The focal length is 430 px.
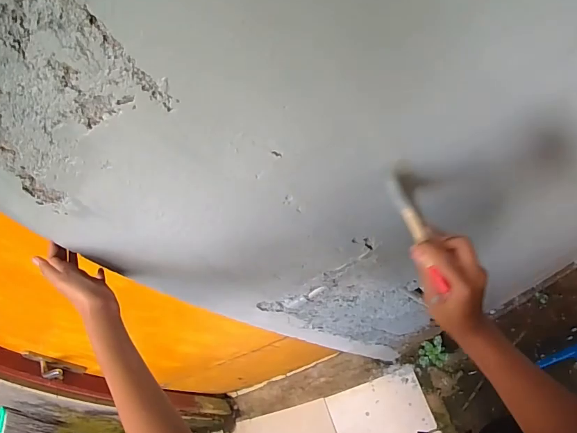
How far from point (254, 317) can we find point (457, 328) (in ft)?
1.668

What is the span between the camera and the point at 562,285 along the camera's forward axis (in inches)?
54.40

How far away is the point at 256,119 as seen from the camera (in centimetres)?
44.4

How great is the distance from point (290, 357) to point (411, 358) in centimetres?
48.7

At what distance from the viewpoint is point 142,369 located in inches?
20.75

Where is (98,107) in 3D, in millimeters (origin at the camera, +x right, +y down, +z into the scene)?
(-197, -98, 392)

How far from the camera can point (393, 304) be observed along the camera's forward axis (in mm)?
1058

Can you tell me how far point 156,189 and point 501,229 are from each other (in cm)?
75.0

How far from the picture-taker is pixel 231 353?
1.474 m

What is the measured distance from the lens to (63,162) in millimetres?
441

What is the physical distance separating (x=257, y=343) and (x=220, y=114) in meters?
1.140

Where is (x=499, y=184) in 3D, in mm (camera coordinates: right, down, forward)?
(377, -50, 702)

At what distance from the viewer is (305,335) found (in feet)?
3.591

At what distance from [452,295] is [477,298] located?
47 mm

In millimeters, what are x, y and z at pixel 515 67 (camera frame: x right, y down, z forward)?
(274, -179, 445)

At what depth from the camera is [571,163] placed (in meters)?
0.725

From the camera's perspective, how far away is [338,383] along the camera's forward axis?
1.734 meters
